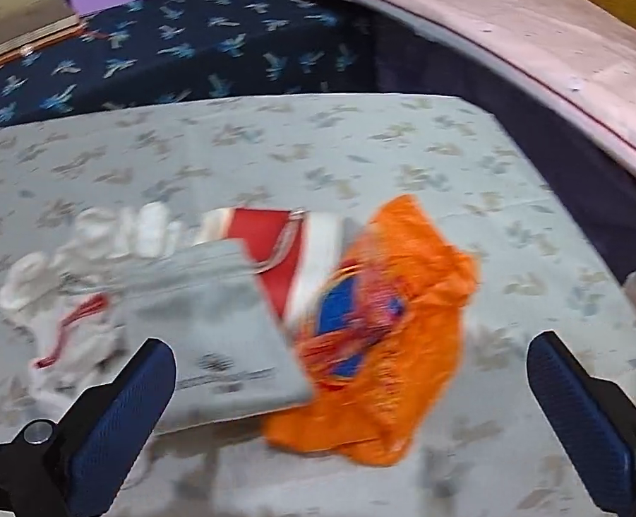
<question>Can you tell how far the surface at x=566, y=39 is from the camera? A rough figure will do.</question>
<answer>It's roughly 57 cm from the lens.</answer>
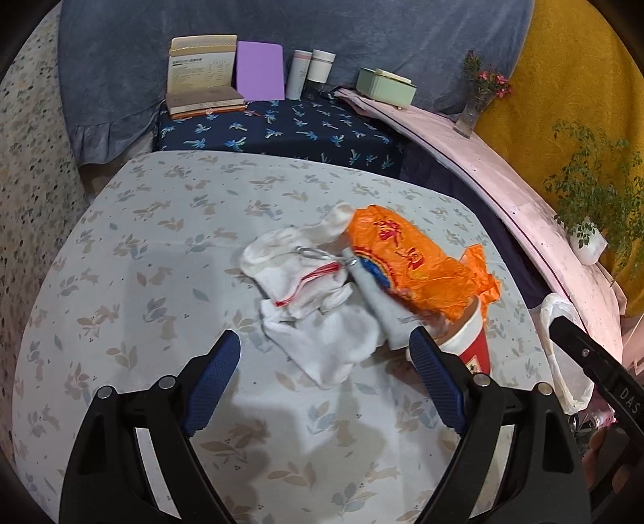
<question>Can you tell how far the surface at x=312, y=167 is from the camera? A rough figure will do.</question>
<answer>It's roughly 38 cm from the lens.</answer>
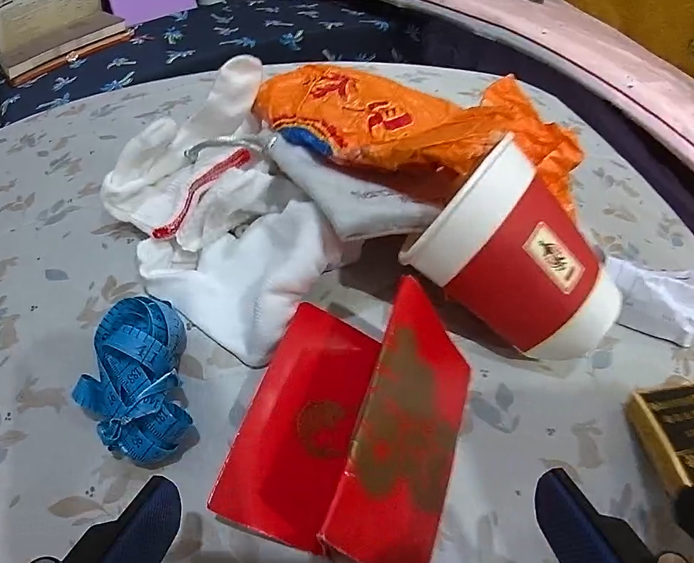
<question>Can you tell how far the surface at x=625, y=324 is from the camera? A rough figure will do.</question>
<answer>It's roughly 20 cm from the lens.</answer>
